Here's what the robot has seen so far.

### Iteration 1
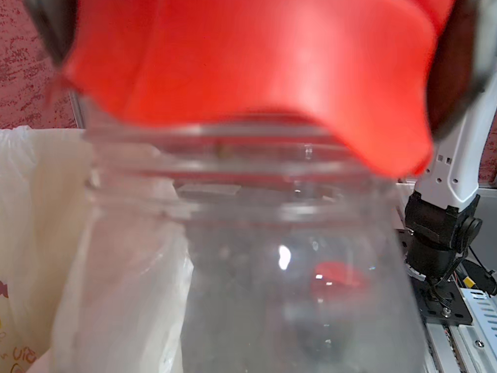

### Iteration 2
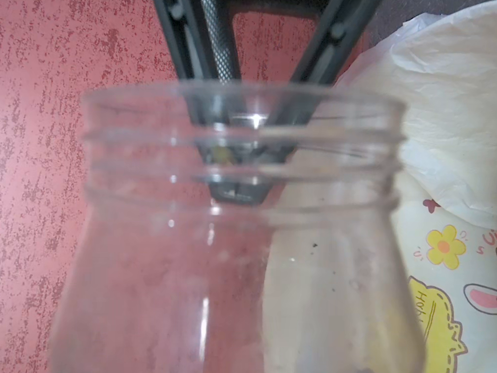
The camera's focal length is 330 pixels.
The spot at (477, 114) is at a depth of 227 mm.
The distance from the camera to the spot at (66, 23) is 465 mm.
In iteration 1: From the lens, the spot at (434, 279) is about 505 mm away.
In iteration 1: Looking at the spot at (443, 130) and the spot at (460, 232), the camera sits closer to the spot at (443, 130).
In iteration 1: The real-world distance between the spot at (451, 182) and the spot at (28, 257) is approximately 482 mm.
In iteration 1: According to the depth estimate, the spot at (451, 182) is 430 mm from the camera.
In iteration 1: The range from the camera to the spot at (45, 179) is 274 mm.
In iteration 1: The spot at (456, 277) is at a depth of 539 mm.
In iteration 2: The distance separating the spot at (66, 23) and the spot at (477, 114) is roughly 503 mm.
